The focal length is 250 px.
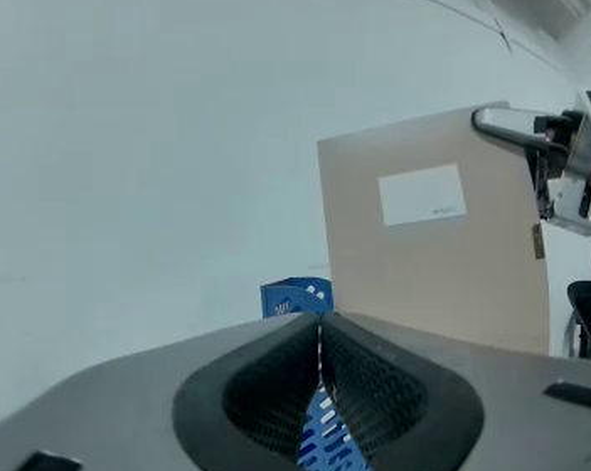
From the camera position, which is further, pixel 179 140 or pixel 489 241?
pixel 179 140

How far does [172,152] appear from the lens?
1.684ft

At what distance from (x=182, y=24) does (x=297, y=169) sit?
1.736 ft

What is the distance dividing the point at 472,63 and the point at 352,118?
755mm

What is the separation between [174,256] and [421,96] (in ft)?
2.768

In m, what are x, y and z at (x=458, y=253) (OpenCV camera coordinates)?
(0.168, 0.023, 0.236)

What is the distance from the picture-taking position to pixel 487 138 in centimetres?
21.9

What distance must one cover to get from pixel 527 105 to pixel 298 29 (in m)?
1.207

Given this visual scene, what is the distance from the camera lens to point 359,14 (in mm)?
662

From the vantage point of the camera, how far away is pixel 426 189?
0.823ft

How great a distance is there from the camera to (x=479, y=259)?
22.6 cm

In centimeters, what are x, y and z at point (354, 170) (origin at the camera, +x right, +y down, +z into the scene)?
(7.1, -7.7, 29.3)

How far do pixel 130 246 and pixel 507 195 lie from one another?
2.049 feet

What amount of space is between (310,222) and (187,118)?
374 millimetres

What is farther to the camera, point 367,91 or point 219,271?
point 367,91

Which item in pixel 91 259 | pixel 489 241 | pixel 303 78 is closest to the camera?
pixel 489 241

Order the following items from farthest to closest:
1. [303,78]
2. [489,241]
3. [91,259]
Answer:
[303,78], [91,259], [489,241]

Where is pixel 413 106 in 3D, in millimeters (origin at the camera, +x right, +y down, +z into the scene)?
(368, -395, 676)

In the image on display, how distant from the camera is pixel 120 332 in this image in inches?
18.34

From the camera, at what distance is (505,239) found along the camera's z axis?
0.213 meters

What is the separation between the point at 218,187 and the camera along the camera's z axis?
53.2 cm

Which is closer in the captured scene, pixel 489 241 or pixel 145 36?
pixel 489 241

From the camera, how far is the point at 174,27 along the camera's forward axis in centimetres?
52.0
